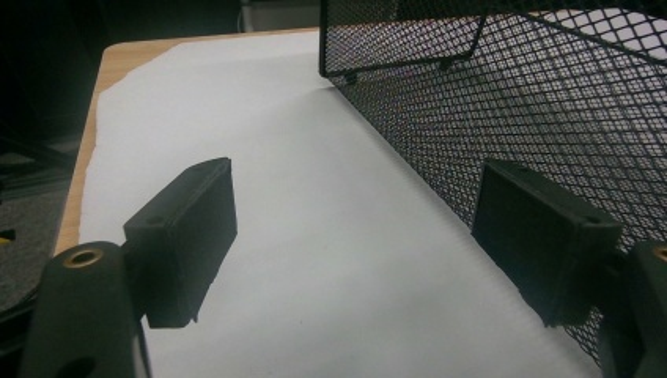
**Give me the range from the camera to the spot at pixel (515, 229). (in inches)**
Roughly 3.5 inches.

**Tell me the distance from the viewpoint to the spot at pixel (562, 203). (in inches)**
Roughly 3.0 inches.

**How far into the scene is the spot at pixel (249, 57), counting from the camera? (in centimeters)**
Roughly 36.2 centimeters.

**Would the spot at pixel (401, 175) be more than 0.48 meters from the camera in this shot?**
No.

